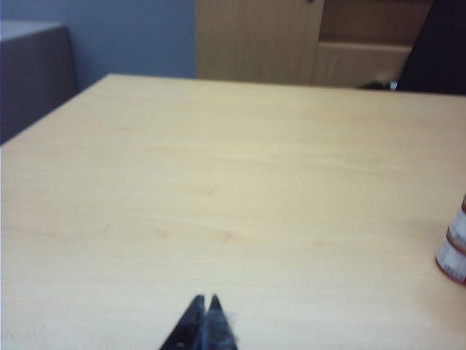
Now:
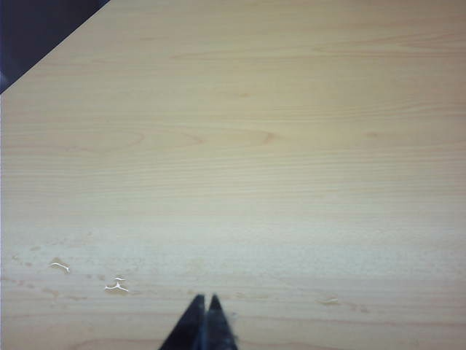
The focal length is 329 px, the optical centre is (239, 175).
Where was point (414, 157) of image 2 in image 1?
[351, 265]
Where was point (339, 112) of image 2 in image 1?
[291, 218]
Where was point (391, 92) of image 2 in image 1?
[334, 204]
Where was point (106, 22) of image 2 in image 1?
[85, 107]
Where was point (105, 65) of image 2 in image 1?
[80, 150]
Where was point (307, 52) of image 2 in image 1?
[266, 158]
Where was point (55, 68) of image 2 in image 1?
[29, 146]
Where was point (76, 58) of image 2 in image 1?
[52, 139]
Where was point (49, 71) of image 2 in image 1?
[23, 149]
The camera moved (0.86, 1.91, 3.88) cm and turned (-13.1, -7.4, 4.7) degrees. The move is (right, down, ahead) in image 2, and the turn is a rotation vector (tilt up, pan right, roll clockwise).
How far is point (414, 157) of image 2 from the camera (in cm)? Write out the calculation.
Match in image 1: (351, 265)
Lens distortion: small
Corrected for the turn = (351, 265) rotated by (13.1, 7.4, -4.7) degrees = (401, 179)
Parallax in y = 179 - 157 = 22 px
Pixels from centre = 179 - 175 = 4 px
Depth = (focal length * move down - pixels from centre * move ahead) / parallax = (329 * 1.91 - 4 * 3.88) / 22 = (628.39 - 15.52) / 22 = 612.87 / 22 = 27.9 cm
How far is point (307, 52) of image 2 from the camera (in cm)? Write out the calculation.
Match in image 1: (266, 158)
Lens distortion: small
Corrected for the turn = (266, 158) rotated by (13.1, 7.4, -4.7) degrees = (307, 75)
Parallax in y = 75 - 52 = 23 px
Pixels from centre = 75 - 175 = -100 px
Depth = (focal length * move down - pixels from centre * move ahead) / parallax = (329 * 1.91 - (-100) * 3.88) / 23 = (628.39 - (-388)) / 23 = 1016.39 / 23 = 44.2 cm
